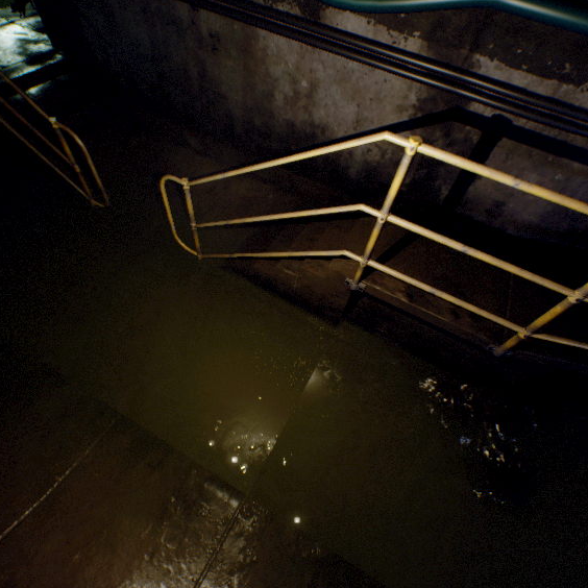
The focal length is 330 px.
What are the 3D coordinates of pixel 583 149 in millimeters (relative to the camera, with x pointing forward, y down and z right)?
(2600, -1120, 2247)

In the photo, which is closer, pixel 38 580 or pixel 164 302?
pixel 38 580

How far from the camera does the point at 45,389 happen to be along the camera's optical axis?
287 cm

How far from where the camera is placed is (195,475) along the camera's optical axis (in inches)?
103

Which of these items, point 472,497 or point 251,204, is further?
point 251,204

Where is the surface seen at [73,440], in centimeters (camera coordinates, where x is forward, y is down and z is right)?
(267, 118, -177)

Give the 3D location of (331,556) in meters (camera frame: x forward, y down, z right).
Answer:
(2.43, 1.92, 0.27)

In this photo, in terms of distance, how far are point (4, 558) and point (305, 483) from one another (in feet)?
6.71

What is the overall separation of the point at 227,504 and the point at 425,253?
2.67 metres

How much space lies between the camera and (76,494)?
243 centimetres

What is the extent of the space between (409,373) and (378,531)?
54.2 inches

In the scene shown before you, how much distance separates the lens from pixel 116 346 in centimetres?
330

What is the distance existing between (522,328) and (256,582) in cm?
256

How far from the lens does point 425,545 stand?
8.61 ft

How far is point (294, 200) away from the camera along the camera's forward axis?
4090mm

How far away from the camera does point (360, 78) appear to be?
3007 mm

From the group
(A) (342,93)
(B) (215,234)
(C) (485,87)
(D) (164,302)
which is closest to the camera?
(C) (485,87)

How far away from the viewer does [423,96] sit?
2.87 meters

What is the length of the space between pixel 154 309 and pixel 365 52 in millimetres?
3130

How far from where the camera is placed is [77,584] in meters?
2.08

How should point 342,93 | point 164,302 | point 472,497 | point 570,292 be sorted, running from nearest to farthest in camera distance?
point 570,292 → point 472,497 → point 342,93 → point 164,302

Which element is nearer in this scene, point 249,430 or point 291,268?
point 249,430

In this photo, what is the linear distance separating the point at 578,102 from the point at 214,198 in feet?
11.7
